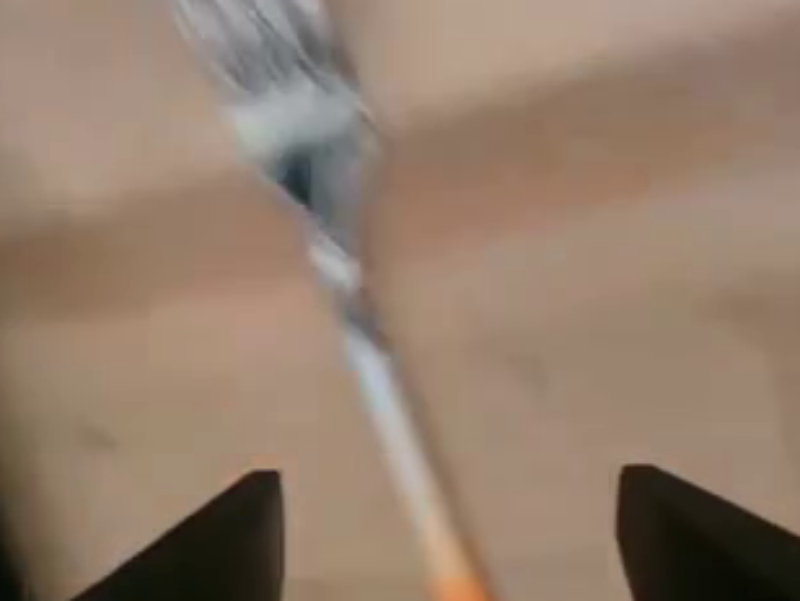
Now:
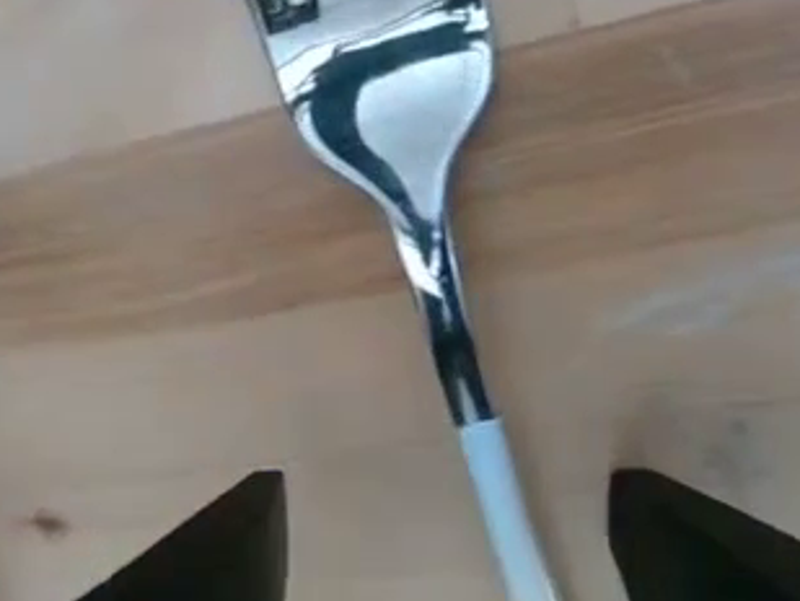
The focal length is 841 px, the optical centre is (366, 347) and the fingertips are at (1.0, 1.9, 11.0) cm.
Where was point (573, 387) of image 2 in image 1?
[435, 322]
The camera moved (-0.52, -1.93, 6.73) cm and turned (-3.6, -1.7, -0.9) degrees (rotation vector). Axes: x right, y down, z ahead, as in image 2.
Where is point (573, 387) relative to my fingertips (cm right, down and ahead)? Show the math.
Match in image 1: (435, 322)
Lens distortion: small
Corrected for the turn = (435, 322) rotated by (3.6, 1.7, 0.9) degrees = (461, 270)
Parallax in y = 270 - 387 = -117 px
Pixels from centre = 270 - 347 = -77 px
Depth = (focal length * move down - pixels from centre * move ahead) / parallax = (841 * (-1.93) - (-77) * 6.73) / (-117) = (-1623.13 - (-518.21)) / (-117) = -1104.92 / (-117) = 9.4 cm
Right of the camera = (x - centre x) * depth / focal length = (573 - 366) * 9.4 / 841 = 2.3 cm
Down from the camera = (y - centre y) * depth / focal length = (387 - 347) * 9.4 / 841 = 0.4 cm
From the fingertips = (right, down, depth) - fingertips = (2.3, 0.4, 9.4) - (1.0, 1.9, 11.0) = (1.3, -1.5, -1.6) cm
If I closed now, would that point be between the fingertips? no
